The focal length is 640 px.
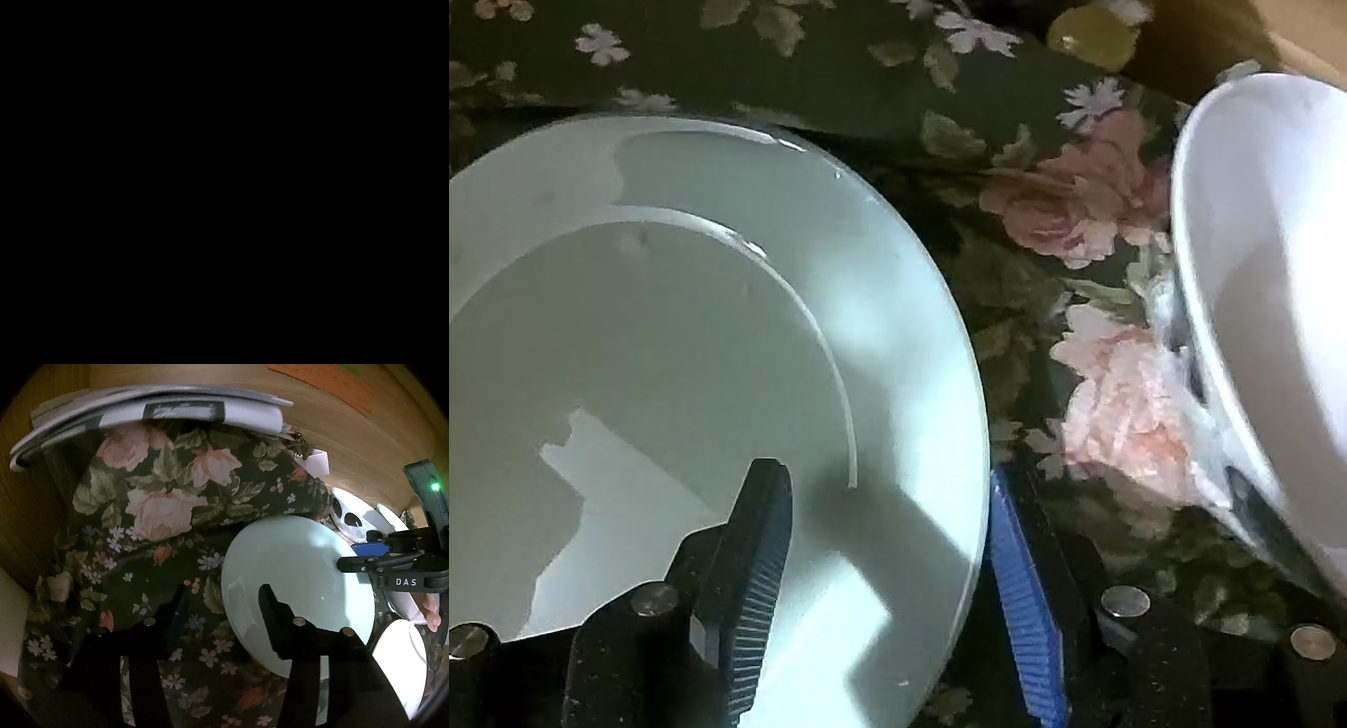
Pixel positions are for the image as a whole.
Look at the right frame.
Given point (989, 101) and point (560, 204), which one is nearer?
point (989, 101)

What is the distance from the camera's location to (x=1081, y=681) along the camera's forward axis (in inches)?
2.69

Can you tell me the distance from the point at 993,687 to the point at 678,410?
0.09 metres

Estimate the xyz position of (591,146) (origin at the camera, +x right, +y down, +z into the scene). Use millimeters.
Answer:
(-80, -56, 147)

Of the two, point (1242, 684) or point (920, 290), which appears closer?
point (1242, 684)

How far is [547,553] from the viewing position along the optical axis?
12.9cm

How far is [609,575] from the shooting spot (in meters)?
0.13

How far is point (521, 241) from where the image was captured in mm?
152

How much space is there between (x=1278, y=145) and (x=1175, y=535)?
99 millimetres

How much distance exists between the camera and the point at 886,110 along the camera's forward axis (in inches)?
4.68

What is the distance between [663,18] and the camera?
10.0 centimetres

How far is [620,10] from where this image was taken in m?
0.10

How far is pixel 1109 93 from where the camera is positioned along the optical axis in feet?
0.39

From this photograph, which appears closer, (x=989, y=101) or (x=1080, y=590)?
(x=1080, y=590)

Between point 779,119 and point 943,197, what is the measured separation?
5.1 cm

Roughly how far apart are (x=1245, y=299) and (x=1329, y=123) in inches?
2.16

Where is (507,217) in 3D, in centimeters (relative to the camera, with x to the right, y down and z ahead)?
(-10.8, -3.9, 14.9)

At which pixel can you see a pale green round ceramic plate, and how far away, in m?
(631, 458), 0.137 m
